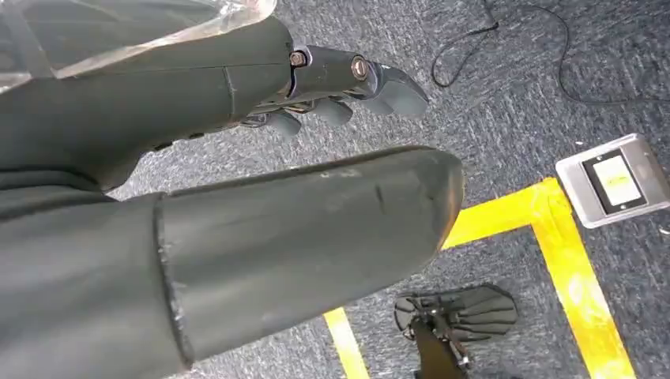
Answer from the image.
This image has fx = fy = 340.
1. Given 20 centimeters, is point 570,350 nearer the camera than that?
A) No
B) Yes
A
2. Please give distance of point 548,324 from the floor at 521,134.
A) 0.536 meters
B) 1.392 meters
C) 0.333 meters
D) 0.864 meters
C
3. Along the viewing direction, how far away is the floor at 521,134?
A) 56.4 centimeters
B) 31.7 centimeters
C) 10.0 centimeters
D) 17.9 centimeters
A
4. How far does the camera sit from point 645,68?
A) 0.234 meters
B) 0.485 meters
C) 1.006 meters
B
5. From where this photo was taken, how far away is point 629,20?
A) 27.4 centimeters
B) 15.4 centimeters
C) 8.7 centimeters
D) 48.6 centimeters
D
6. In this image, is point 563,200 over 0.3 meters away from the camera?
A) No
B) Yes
B
